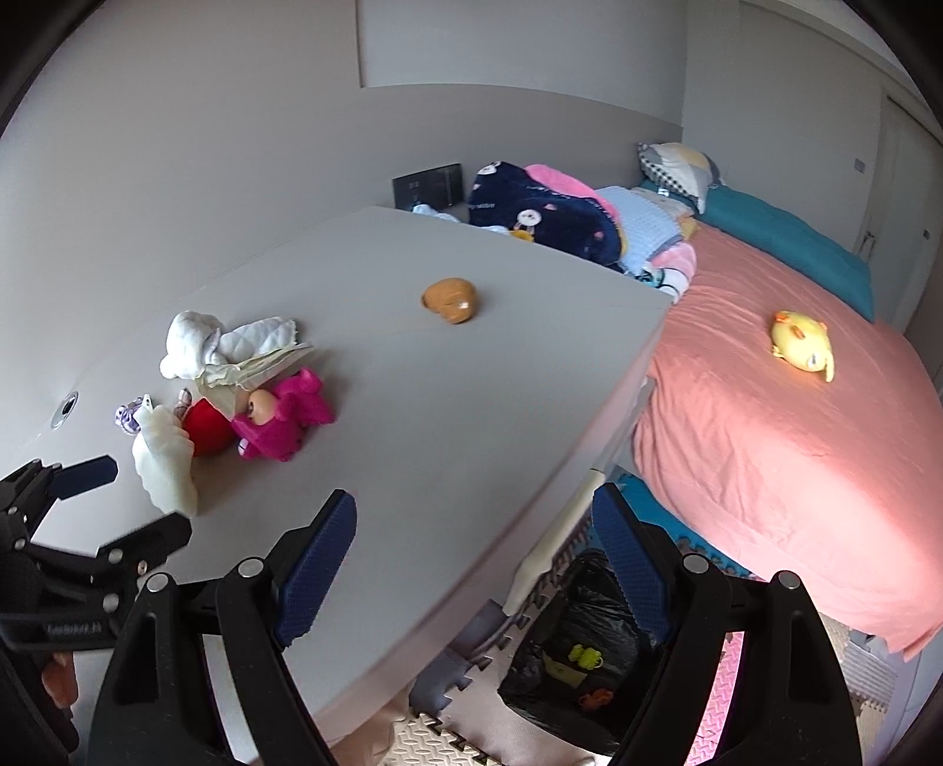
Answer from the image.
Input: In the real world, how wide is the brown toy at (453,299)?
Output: 43 millimeters
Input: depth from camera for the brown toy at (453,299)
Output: 270 millimeters
